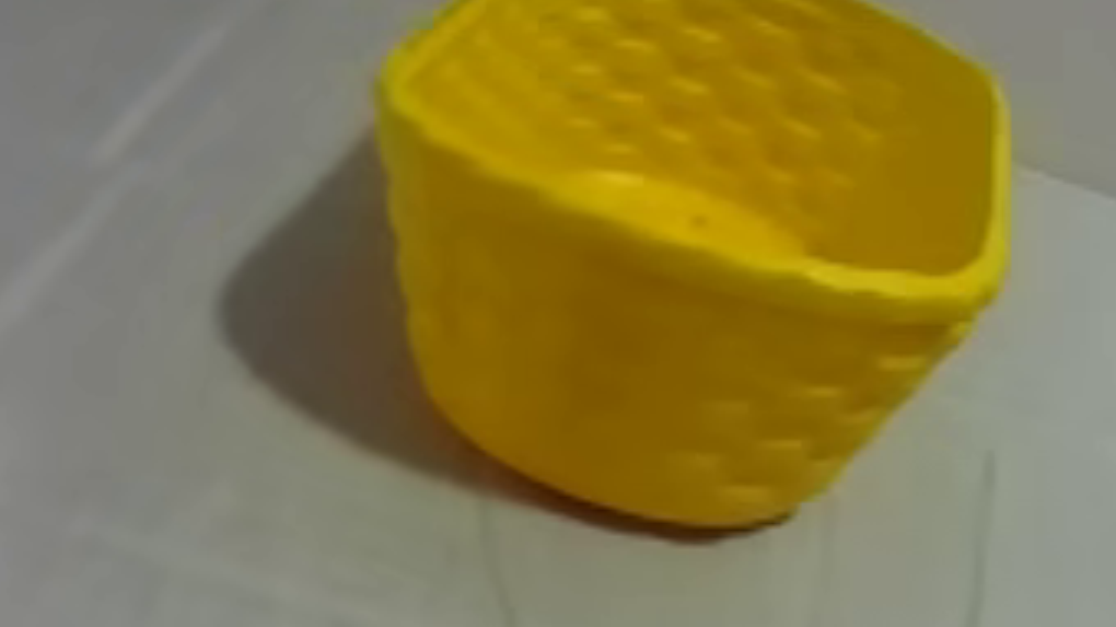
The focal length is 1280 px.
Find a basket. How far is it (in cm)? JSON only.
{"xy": [700, 152], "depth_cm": 54.0}
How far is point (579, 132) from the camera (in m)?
0.521
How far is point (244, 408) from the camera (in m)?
0.392
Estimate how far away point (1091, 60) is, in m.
0.666
